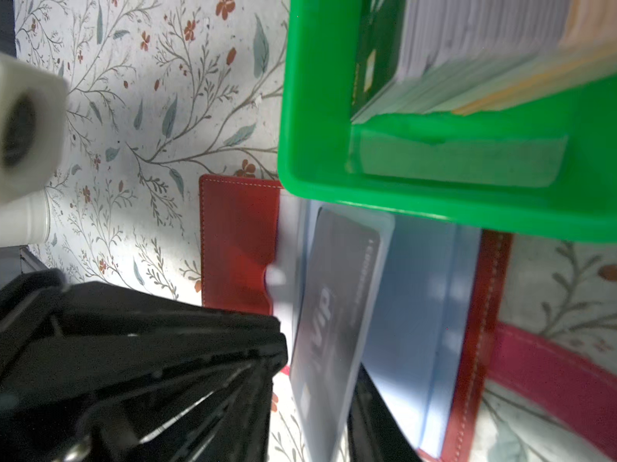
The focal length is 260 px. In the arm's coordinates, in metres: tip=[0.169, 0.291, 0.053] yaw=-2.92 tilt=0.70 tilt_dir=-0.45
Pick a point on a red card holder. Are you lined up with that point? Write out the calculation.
Red card holder: pixel (238, 206)
Where the gripper would land if it went straight down: (352, 329)
Error right in the image: about -0.063 m
Error up in the image: about 0.057 m
Image right, in the arm's axes = (cos(yaw), sin(yaw)) = (cos(-2.92), sin(-2.92)) = (-0.976, -0.220)
Image up, in the arm's axes = (-sin(yaw), cos(yaw)) = (0.220, -0.976)
Move = error right * image right + error up * image up = -0.063 * (-0.976, -0.220) + 0.057 * (0.220, -0.976) = (0.074, -0.042) m
New position = tip + move = (0.169, 0.291) + (0.074, -0.042) = (0.243, 0.249) m
Distance to move = sqrt(0.074^2 + (-0.042)^2) = 0.085 m
Lined up (within 0.02 m)? 0.085 >= 0.02, so no
